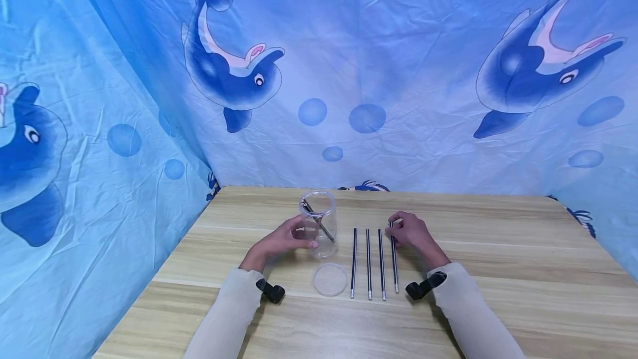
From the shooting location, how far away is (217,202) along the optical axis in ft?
2.368

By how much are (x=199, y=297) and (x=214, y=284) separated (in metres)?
0.037

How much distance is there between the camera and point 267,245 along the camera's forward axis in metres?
0.468

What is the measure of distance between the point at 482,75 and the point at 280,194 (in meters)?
0.605

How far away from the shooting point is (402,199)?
68.4cm

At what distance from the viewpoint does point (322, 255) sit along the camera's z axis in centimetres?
54.7

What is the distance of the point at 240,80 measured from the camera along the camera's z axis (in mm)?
527

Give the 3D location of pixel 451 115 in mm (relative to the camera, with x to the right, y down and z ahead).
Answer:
(288, -161, 525)

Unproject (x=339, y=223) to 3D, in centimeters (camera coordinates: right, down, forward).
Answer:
(4.1, 13.2, 62.3)

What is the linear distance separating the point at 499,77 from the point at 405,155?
10.08 inches

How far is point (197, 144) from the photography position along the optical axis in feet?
2.379

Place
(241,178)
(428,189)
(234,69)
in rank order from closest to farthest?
(234,69)
(428,189)
(241,178)

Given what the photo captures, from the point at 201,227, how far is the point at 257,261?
0.282 meters

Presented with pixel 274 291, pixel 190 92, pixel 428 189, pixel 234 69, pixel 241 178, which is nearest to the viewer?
pixel 274 291

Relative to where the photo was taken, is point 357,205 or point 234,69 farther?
point 357,205

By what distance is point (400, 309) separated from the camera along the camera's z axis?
17.38 inches

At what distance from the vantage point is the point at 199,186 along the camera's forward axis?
26.98 inches

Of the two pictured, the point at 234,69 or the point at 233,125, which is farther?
the point at 233,125

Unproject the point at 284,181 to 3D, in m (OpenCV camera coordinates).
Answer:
(-0.130, 0.008, 0.756)

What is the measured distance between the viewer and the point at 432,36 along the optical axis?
41.2 cm

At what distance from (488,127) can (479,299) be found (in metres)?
0.406

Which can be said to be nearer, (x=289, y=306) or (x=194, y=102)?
(x=289, y=306)

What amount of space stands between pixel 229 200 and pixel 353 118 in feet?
1.535
